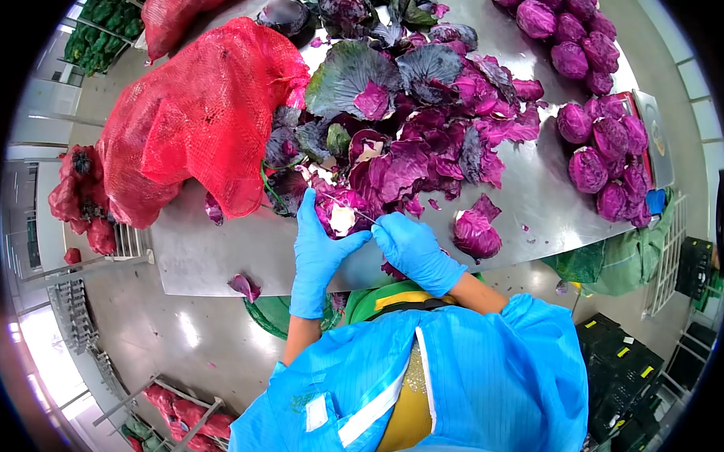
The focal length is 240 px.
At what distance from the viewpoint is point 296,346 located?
33.6cm

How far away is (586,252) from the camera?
68.2 centimetres

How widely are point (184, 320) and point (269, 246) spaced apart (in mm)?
1750

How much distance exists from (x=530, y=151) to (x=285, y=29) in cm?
59.9

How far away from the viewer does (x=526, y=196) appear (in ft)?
1.369

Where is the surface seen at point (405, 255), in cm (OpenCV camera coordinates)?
(5.9, 4.1, 32.4)

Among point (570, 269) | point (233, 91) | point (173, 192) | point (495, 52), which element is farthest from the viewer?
point (570, 269)

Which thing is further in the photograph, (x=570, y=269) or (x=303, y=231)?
(x=570, y=269)

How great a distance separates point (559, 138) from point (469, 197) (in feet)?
0.935

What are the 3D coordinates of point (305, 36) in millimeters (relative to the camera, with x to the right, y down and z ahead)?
(-138, -449, 430)

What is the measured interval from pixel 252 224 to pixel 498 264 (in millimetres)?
534

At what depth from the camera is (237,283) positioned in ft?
1.655

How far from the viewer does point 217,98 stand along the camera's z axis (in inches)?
11.50

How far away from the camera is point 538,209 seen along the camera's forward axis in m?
0.418

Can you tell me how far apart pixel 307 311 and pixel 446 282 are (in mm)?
203

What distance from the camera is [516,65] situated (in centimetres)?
38.4

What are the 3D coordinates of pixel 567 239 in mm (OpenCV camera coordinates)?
(483, 32, 414)

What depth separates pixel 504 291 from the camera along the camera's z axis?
1.201 metres

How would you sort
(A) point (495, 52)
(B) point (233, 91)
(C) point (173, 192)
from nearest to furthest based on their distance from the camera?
(B) point (233, 91) → (A) point (495, 52) → (C) point (173, 192)

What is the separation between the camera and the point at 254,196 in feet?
1.293

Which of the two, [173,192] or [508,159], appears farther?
[173,192]

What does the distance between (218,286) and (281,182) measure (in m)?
0.321
